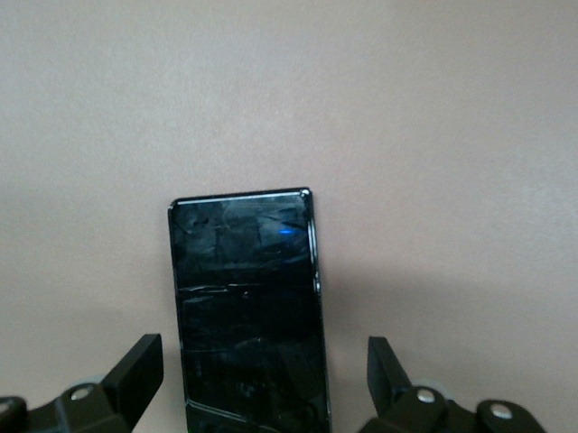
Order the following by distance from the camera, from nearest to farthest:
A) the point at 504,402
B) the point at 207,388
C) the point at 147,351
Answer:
the point at 504,402 → the point at 147,351 → the point at 207,388

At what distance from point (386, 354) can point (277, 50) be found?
15.0cm

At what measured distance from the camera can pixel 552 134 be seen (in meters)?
0.18

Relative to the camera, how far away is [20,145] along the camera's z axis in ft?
0.58

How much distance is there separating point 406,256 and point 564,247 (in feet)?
0.27

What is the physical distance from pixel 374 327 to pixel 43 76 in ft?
0.70

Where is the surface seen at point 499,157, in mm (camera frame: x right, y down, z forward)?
(108, -31, 180)

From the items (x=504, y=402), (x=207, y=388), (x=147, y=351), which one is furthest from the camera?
(x=207, y=388)

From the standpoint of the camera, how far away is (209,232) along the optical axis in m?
0.17

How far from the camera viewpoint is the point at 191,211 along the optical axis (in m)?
0.17

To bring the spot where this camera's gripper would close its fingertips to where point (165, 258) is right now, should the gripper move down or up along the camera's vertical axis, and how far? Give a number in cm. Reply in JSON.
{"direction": "up", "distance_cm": 3.9}

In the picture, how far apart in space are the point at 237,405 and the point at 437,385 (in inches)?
4.05

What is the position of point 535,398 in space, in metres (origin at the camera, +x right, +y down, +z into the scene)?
(0.129, 0.096, 0.183)

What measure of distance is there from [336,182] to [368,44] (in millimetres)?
73

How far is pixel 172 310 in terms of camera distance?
0.18 meters

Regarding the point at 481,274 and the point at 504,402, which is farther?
the point at 481,274

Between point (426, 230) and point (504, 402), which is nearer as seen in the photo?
point (504, 402)

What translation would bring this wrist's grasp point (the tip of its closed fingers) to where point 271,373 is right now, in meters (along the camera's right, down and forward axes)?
(0.001, 0.017, 0.006)

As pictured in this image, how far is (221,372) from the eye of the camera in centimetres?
17.1

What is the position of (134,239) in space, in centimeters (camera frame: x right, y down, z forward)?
(-8.1, 1.1, 17.9)

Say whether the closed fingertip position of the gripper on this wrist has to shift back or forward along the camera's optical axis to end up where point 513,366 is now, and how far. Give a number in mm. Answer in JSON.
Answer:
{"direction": "forward", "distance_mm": 19}

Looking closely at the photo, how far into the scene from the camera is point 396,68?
0.583ft

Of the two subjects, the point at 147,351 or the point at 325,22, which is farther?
the point at 325,22

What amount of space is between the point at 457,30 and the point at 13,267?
26.0 cm

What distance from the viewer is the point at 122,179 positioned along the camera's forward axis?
0.585 feet

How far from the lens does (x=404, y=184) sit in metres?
0.18

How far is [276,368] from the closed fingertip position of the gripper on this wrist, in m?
0.02
